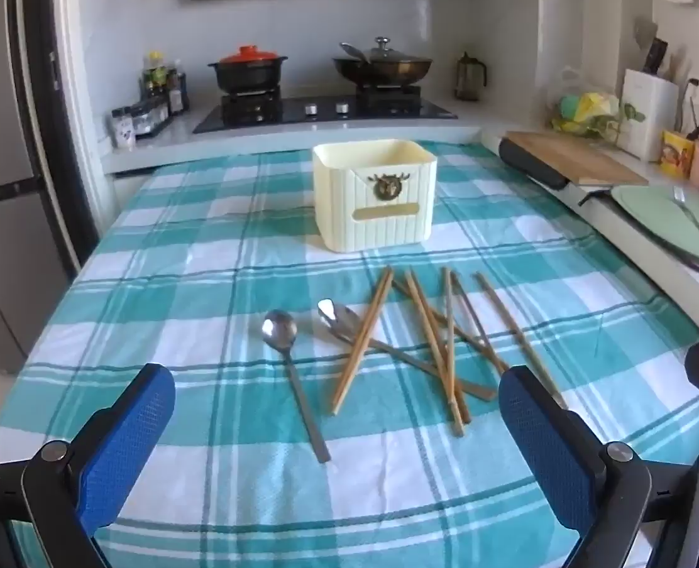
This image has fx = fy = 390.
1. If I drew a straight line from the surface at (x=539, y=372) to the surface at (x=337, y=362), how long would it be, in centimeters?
About 20.6 cm.
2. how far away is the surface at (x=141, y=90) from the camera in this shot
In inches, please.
It's about 42.5 in away.
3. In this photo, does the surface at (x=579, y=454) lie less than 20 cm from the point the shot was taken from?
yep
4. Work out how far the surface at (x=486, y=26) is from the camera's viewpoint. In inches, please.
About 44.7 in from the camera.
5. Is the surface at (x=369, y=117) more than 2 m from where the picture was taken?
nope
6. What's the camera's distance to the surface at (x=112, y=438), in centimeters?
Looks like 7.2 cm.
